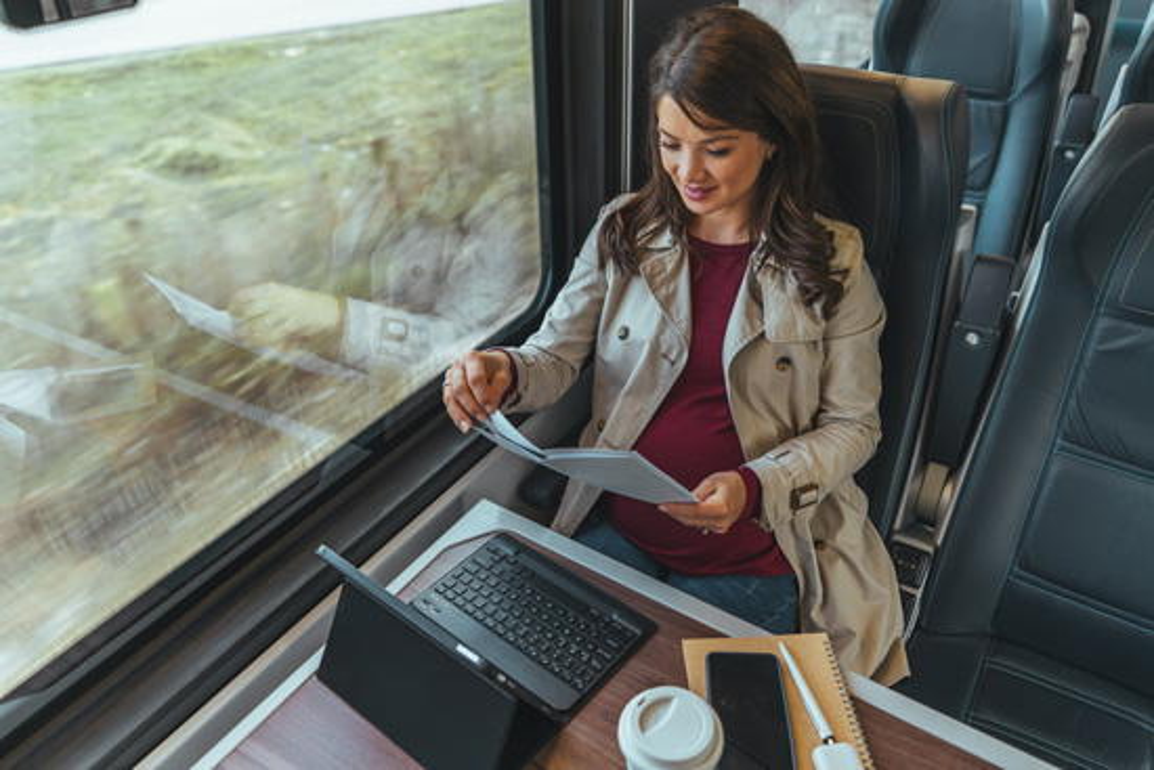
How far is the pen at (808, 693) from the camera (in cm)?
91.4
